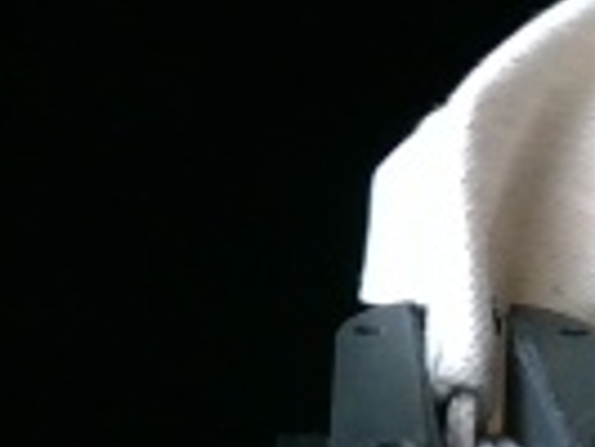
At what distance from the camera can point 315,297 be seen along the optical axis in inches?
47.62

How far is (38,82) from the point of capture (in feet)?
3.496

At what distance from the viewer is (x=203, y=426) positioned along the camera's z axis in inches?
45.62

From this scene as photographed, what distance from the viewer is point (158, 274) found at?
1129 millimetres

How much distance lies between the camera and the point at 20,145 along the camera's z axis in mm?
1062

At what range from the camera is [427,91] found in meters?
1.262
